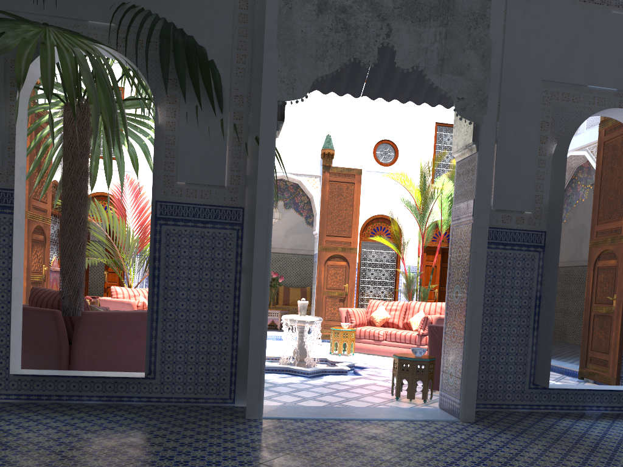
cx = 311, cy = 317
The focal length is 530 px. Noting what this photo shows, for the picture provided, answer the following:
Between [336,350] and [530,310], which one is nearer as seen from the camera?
[530,310]

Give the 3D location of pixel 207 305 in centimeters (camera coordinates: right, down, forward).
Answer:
(-57, -7, 293)

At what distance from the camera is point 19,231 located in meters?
2.70

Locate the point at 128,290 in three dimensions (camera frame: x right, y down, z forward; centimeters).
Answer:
(-207, -31, 602)

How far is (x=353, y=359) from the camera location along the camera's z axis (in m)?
6.10

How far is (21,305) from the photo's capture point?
9.07 ft

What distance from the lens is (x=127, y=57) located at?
110 inches

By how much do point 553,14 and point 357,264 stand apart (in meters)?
4.81

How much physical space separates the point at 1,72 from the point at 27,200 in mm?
2994

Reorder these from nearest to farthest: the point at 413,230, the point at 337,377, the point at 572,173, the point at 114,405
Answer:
the point at 114,405, the point at 337,377, the point at 572,173, the point at 413,230

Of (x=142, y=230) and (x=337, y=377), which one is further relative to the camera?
(x=142, y=230)

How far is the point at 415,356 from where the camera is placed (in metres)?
3.84

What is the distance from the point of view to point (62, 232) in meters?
3.15

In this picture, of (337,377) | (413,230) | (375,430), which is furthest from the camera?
(413,230)

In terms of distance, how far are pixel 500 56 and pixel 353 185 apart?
487 cm

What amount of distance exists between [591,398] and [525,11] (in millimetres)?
2368

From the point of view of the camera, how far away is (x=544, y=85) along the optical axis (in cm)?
317

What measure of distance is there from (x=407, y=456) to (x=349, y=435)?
361 mm

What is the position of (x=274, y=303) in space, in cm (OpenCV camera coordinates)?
(-59, -22, 856)

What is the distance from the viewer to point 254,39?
2.90 m

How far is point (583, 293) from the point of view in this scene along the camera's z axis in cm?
885

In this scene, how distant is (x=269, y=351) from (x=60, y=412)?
3776 millimetres

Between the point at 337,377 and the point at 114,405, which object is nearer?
the point at 114,405
